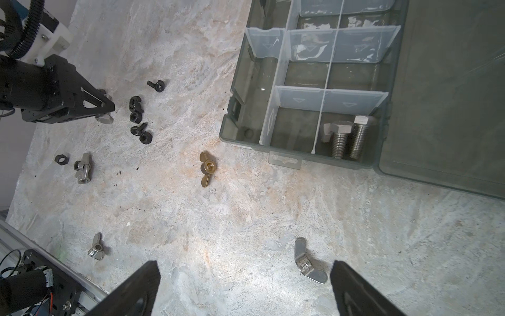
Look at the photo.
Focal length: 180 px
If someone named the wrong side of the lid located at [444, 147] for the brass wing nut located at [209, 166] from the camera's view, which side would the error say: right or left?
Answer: Right.
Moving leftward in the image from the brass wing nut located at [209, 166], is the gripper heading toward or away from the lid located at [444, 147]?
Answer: Away from.
